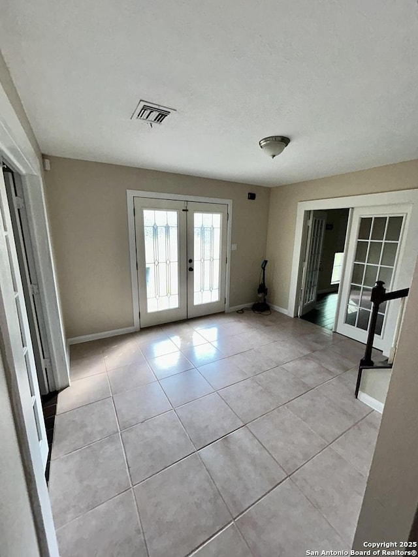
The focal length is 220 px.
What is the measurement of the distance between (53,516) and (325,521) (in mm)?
1508

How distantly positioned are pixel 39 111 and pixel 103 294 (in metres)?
2.13

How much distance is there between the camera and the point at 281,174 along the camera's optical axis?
130 inches

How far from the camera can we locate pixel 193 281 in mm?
3826

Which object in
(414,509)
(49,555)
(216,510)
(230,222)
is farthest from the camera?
(230,222)

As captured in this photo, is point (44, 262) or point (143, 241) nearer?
point (44, 262)

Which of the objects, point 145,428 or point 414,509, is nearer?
point 414,509

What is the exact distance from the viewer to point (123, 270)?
10.6ft

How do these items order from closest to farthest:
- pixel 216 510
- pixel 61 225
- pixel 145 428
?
pixel 216 510 → pixel 145 428 → pixel 61 225

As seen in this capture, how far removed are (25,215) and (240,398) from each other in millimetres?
2486

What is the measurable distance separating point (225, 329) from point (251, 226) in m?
1.99

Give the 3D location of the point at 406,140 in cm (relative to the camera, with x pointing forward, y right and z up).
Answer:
(197, 174, 121)

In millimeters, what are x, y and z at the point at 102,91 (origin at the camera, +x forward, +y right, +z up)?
(1352, -639, 1128)

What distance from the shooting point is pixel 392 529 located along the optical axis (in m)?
0.76

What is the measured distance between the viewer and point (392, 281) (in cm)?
285

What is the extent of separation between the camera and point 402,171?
102 inches

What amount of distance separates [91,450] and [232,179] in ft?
12.4

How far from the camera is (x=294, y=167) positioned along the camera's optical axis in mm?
2896

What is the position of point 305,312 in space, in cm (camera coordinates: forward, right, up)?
(429, 184, -65)

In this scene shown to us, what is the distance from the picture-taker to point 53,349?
84.1 inches

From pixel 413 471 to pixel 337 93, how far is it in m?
1.82

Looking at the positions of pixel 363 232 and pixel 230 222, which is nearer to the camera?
pixel 363 232

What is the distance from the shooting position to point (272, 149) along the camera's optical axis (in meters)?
2.00
